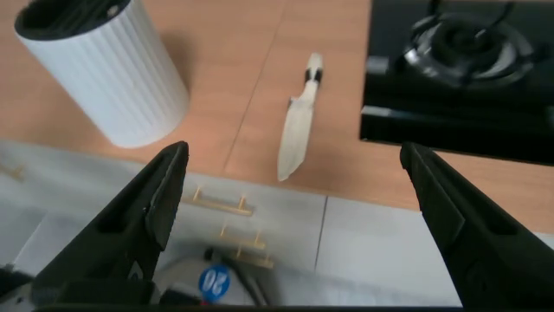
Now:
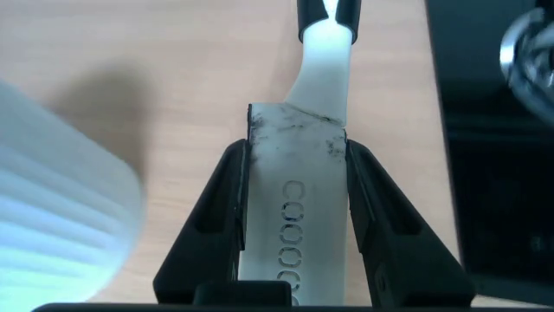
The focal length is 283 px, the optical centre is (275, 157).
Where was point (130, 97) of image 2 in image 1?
[180, 49]
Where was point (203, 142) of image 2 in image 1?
[226, 73]
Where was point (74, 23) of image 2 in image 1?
out of view
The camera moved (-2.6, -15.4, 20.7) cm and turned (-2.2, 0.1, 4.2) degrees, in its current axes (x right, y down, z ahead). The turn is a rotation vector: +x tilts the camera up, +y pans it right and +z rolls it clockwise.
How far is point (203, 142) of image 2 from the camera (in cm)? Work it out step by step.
In image 1: (226, 73)
Lens distortion: small
Corrected for the turn = (226, 73) rotated by (2.2, -0.1, -4.2) degrees = (218, 65)
Parallax in y = 65 - 142 = -77 px
Pixels from centre = 65 - 157 = -92 px
Depth = (focal length × move down - pixels from centre × move ahead) / parallax = (283 × (-15.4) - (-92) × 20.7) / (-77) = (-4358.2 - (-1904.4)) / (-77) = -2453.8 / (-77) = 31.9 cm
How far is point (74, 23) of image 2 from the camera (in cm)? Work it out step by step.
In image 1: out of view, so can't triangulate
Depth by eye ≈ 47.8 cm
